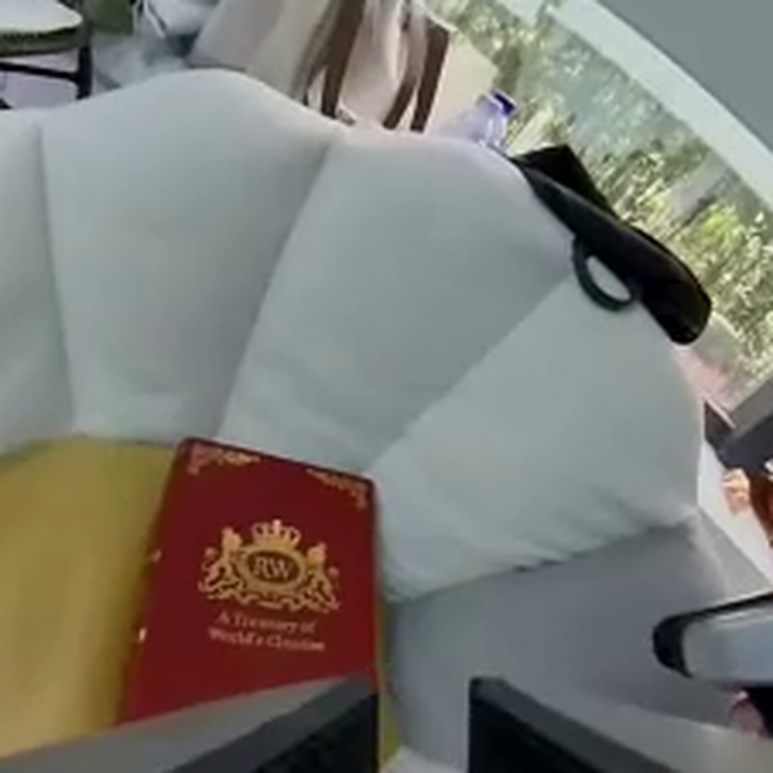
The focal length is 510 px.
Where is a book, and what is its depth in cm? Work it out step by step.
Location: (261, 579)
Edges: (143, 580), (372, 572)
Size in pixels = √((372 - 143)² + (580 - 572)²) = 229 px
Physical size ≈ 17.3 cm
Distance from the camera = focal length × physical size / size in pixels = 510 × 17.3 / 229 = 38.5 cm
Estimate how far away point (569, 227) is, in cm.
44.2
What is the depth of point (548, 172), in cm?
52.1
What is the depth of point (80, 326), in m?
0.37
